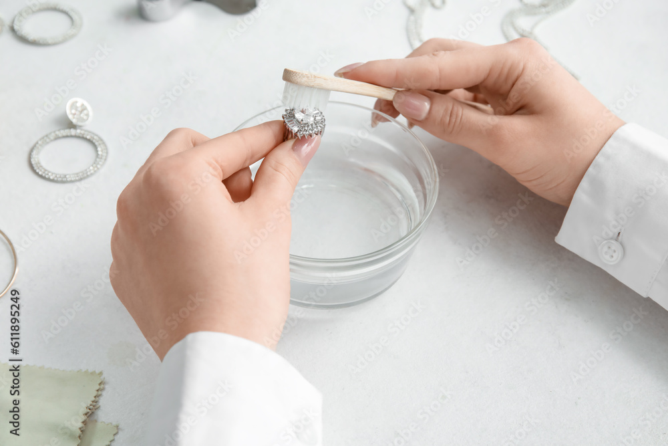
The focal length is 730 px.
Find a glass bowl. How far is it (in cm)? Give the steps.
Position in the image: (357, 207)
Edge pixels: (333, 307), (379, 113)
Span in pixels = √((379 − 333)² + (307 − 113)²) = 199 px
True span ≈ 12.7 cm
Distance = focal length × true span / span in pixels = 730 × 12.7 / 199 = 46.6 cm
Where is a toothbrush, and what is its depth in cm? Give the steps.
Position in the image: (323, 84)
Edge pixels: (285, 86), (489, 108)
Span in pixels = √((489 − 285)² + (108 − 86)²) = 205 px
True span ≈ 11.2 cm
Distance = focal length × true span / span in pixels = 730 × 11.2 / 205 = 39.9 cm
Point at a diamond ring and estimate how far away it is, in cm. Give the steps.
Position in the image: (303, 123)
Edge pixels: (285, 125), (324, 120)
Span in pixels = √((324 − 285)² + (125 − 120)²) = 39 px
True span ≈ 2.1 cm
Distance = focal length × true span / span in pixels = 730 × 2.1 / 39 = 39.3 cm
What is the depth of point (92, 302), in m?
0.42
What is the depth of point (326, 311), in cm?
42.4
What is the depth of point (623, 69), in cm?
53.5
